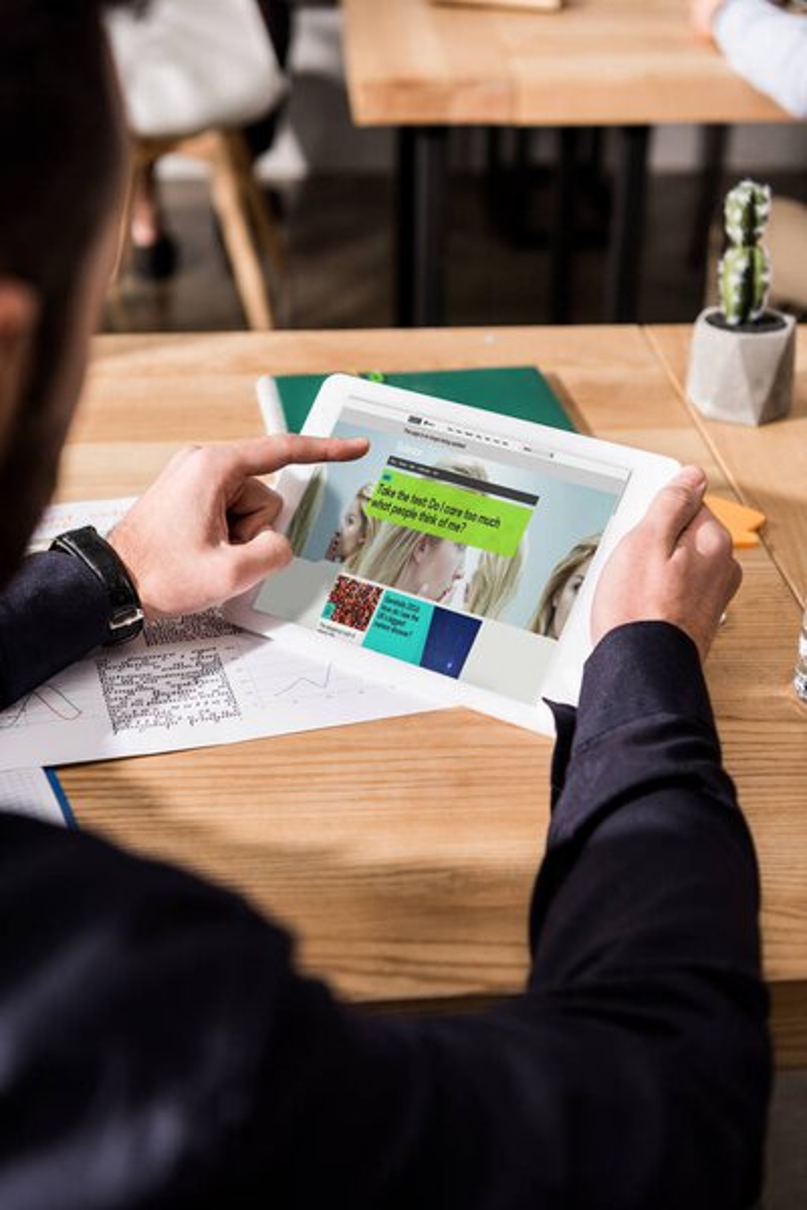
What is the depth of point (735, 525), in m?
1.18
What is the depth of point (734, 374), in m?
1.35
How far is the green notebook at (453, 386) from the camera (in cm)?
137.2
